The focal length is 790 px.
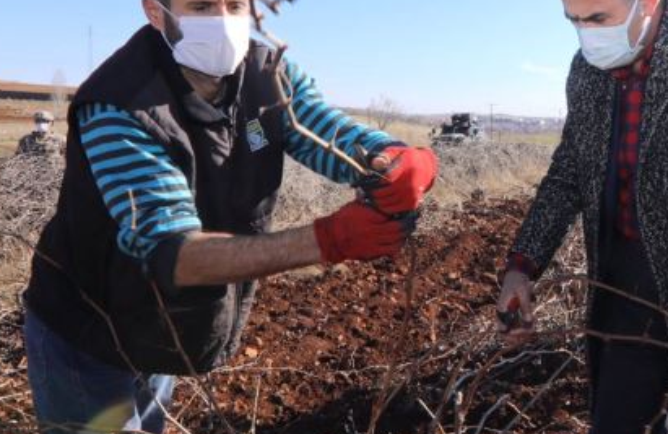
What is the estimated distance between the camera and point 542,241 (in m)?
2.10

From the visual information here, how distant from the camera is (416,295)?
562 centimetres

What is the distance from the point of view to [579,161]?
2.02m

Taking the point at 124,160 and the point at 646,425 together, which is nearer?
the point at 124,160

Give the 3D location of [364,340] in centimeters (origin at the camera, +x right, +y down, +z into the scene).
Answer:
(20, 72, 478)

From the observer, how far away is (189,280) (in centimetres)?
153

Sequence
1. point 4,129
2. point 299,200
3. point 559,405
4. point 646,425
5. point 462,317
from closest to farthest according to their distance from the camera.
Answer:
point 646,425 → point 559,405 → point 462,317 → point 299,200 → point 4,129

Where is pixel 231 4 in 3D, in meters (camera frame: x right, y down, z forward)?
(-0.22, -0.46, 1.69)

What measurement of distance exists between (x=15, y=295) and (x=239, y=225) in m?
4.12

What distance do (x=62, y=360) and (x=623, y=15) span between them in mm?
1535

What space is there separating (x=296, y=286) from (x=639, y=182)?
4558 mm

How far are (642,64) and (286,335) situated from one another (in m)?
3.54

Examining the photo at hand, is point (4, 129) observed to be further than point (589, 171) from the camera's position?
Yes

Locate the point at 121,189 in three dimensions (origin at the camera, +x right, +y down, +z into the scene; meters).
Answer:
(-0.41, -0.06, 1.61)

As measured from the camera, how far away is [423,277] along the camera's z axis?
619 cm

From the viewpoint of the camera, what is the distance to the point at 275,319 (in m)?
5.38

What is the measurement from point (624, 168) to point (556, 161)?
0.30m

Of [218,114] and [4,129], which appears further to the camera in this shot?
[4,129]

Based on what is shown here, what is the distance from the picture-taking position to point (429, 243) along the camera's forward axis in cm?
766

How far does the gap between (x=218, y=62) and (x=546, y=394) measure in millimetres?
2644

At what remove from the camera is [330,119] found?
6.45ft

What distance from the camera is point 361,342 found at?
4.75m

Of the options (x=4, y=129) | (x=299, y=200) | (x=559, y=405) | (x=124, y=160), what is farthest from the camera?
(x=4, y=129)
